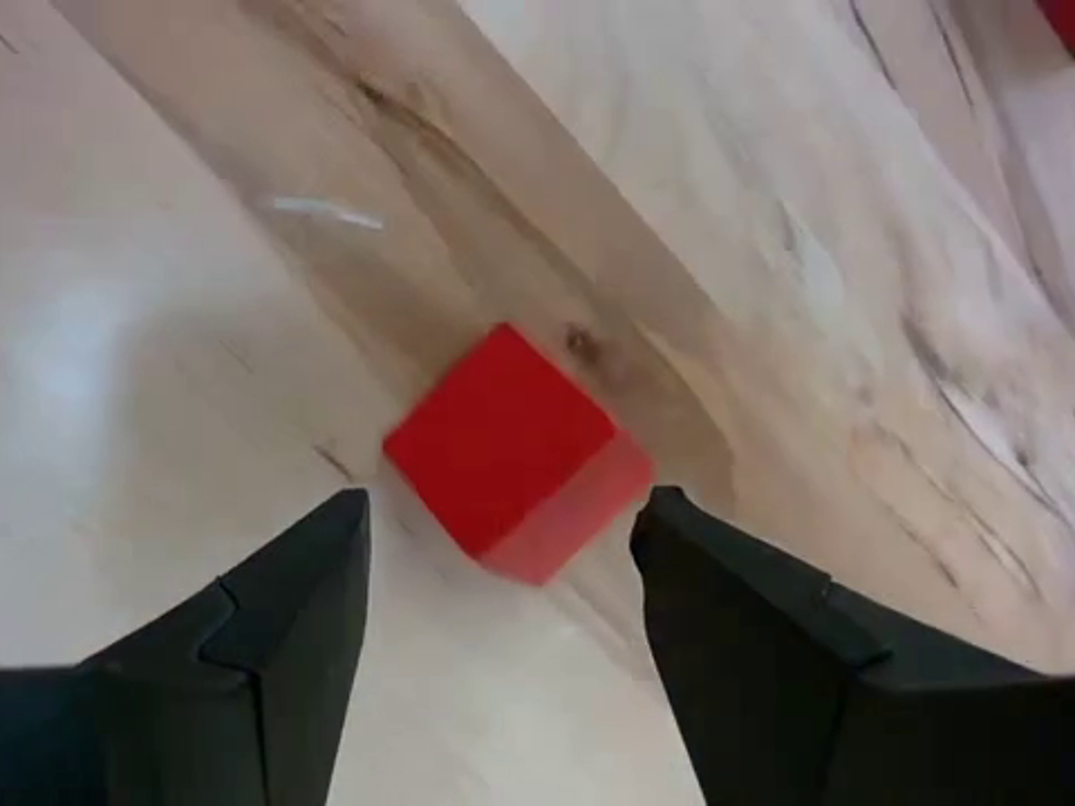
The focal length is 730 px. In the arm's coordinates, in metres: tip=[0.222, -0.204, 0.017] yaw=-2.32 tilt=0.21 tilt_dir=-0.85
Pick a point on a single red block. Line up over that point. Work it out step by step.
Single red block: pixel (516, 455)
Where the gripper would land: (512, 504)
Gap right in the picture ≈ 0.001 m
Gap up in the picture ≈ 0.008 m
Picture right, in the arm's axes = (cos(yaw), sin(yaw)) = (cos(-2.32), sin(-2.32)) = (-0.681, -0.732)
Picture up, in the arm's axes = (-sin(yaw), cos(yaw)) = (0.732, -0.681)
Move = gap right · picture right + gap up · picture up = 0.001 · (-0.681, -0.732) + 0.008 · (0.732, -0.681) = (0.005, -0.006) m
Goal = tip + move = (0.222, -0.204) + (0.005, -0.006) = (0.227, -0.210) m
Distance to move = √(0.005² + (-0.006)²) = 0.008 m
Already lined up (within 0.02 m)? 0.008 < 0.02, so yes
